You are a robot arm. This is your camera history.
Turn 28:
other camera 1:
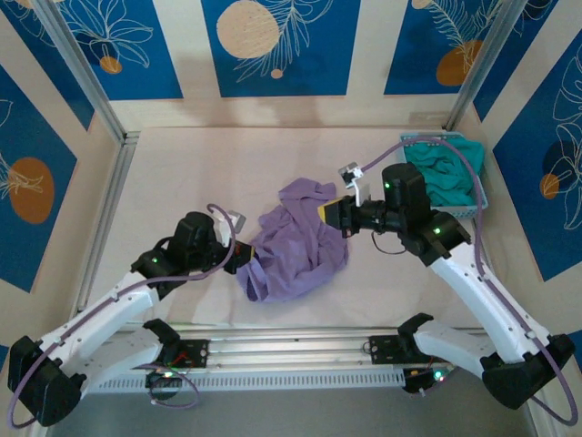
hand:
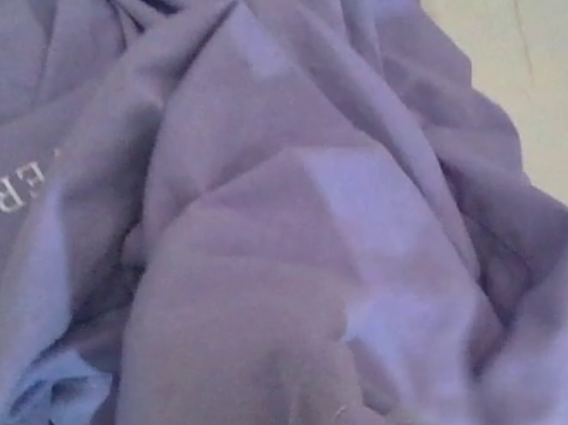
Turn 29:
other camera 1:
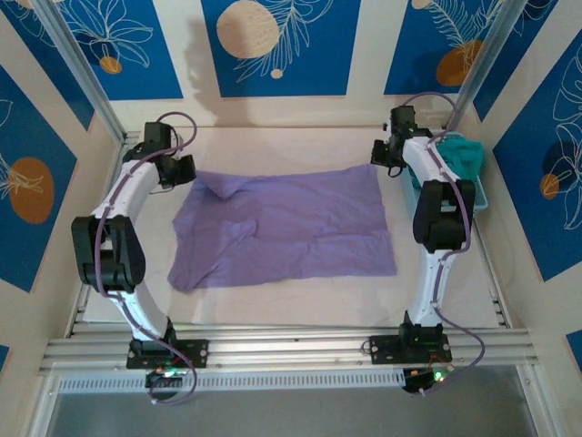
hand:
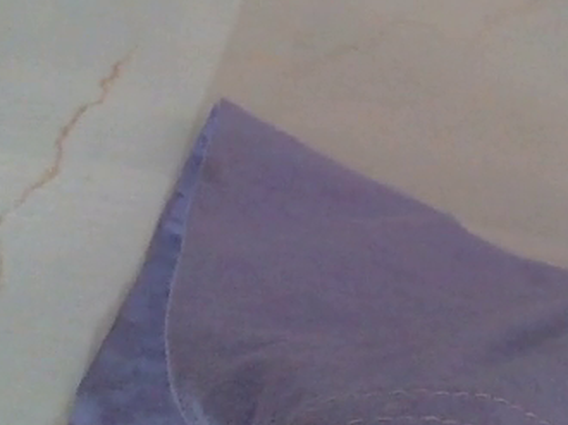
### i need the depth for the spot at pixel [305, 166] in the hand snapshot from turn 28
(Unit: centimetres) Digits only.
20.6

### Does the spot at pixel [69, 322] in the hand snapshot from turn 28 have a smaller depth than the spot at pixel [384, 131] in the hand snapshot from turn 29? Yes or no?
yes

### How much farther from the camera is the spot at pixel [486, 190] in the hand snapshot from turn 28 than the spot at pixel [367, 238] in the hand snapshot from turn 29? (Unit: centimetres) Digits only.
4.2

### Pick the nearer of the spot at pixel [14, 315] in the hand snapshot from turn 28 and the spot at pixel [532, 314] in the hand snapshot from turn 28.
spot at pixel [14, 315] in the hand snapshot from turn 28

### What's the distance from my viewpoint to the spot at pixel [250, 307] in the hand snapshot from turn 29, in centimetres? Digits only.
21.0

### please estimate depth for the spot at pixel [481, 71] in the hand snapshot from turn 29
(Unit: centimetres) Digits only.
24.6

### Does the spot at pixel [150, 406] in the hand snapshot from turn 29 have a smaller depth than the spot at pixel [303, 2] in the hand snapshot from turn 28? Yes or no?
yes

